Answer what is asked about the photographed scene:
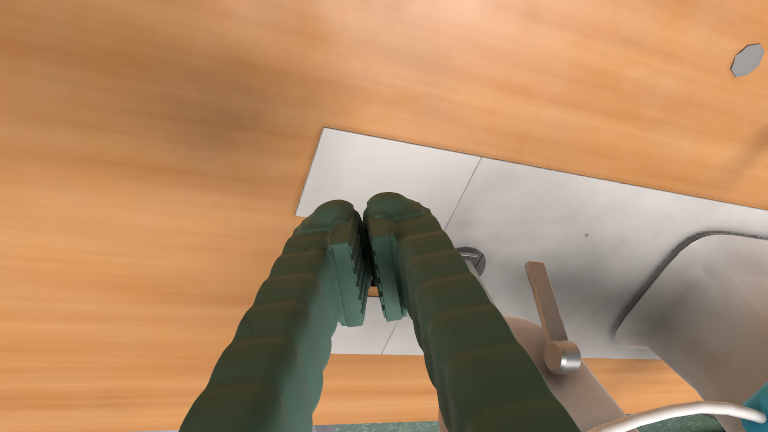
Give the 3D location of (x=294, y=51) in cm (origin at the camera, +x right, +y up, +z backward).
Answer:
(-4.2, 7.8, -27.0)

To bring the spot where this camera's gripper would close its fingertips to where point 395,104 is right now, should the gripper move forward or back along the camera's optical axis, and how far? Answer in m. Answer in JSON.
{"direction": "forward", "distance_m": 0.069}

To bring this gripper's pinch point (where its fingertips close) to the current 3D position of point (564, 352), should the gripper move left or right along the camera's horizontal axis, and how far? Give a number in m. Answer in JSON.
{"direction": "right", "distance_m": 0.094}

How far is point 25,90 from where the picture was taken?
25.0 centimetres

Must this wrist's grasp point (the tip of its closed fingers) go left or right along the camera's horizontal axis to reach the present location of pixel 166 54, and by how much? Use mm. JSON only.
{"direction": "left", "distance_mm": 90}

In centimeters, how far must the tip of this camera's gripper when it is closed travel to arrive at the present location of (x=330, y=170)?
9.3

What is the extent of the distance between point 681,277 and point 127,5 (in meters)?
0.419

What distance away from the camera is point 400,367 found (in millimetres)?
451

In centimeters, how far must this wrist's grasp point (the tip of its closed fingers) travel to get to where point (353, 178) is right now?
9.6

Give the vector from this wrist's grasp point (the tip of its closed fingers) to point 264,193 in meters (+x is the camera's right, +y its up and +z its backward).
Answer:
(-0.059, 0.026, -0.082)

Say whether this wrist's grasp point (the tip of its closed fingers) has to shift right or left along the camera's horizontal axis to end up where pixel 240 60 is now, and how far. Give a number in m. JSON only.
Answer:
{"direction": "left", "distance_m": 0.060}

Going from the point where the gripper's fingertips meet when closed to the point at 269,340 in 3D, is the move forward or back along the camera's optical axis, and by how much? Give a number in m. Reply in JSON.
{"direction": "back", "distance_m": 0.094}

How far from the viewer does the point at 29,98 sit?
0.827 feet

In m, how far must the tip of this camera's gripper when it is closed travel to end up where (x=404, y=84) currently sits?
0.104

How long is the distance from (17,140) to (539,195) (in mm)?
289

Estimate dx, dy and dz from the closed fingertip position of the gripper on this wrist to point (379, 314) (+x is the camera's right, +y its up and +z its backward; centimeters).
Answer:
(0.4, -5.6, -16.8)

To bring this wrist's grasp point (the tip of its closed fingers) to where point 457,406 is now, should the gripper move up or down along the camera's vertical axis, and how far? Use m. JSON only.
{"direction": "down", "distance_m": 0.023}

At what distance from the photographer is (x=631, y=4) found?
302 mm

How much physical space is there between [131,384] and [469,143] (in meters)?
0.272

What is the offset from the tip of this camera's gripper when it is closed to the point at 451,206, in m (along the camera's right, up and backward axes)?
(0.049, 0.019, -0.122)
